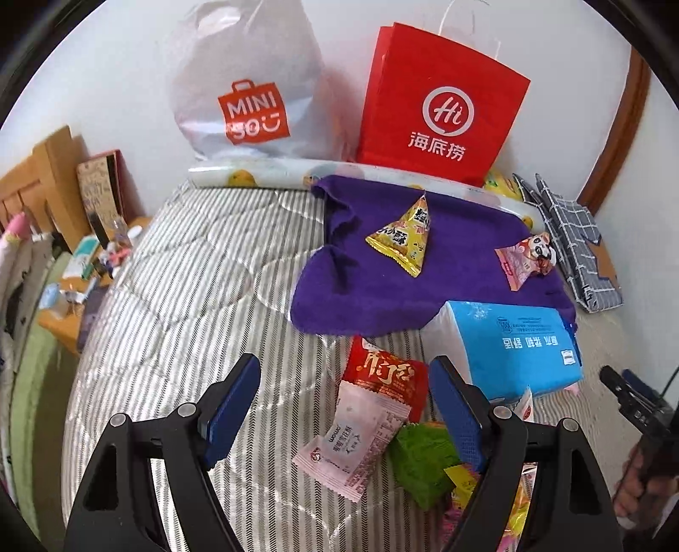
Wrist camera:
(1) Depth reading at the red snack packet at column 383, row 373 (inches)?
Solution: 7.1
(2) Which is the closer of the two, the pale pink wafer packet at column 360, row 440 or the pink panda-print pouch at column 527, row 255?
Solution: pale pink wafer packet
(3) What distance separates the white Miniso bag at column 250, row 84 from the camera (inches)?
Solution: 9.3
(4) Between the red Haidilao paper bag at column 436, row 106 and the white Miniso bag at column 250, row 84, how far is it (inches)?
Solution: 10.4
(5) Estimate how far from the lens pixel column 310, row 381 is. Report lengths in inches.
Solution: 7.6
